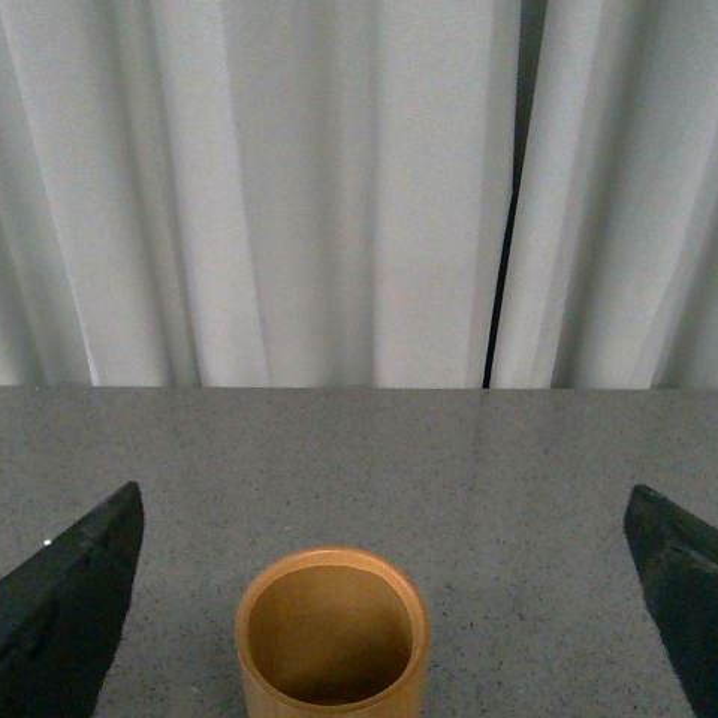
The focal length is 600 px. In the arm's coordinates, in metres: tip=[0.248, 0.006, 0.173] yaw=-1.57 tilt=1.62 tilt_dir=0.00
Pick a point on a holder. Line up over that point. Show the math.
Holder: pixel (334, 636)
Spot straight below the gripper: below the image
Gap right in the image ≈ -0.009 m
Gap up in the image ≈ 0.131 m
Image right, in the arm's axes = (cos(yaw), sin(yaw)) = (cos(-1.57), sin(-1.57)) = (0.001, -1.000)
Image up, in the arm's axes = (-sin(yaw), cos(yaw)) = (1.000, 0.001)
Move = gap right × image right + gap up × image up = -0.009 × (0.001, -1.000) + 0.131 × (1.000, 0.001) = (0.131, 0.009) m
Target = tip + move = (0.248, 0.006) + (0.131, 0.009) = (0.379, 0.015) m
Distance to move = √(0.131² + 0.009²) = 0.131 m
Lined up already (within 0.02 m)? 0.131 ≥ 0.02, so no
